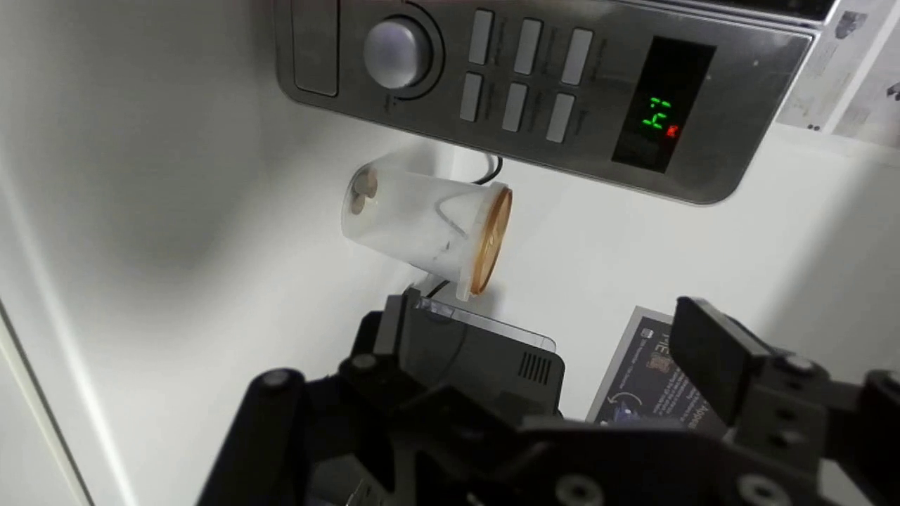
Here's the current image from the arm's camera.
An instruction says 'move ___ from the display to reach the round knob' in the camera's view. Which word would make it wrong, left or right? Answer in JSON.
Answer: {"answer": "right"}
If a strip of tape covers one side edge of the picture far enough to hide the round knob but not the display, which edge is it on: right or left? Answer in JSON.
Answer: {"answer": "left"}
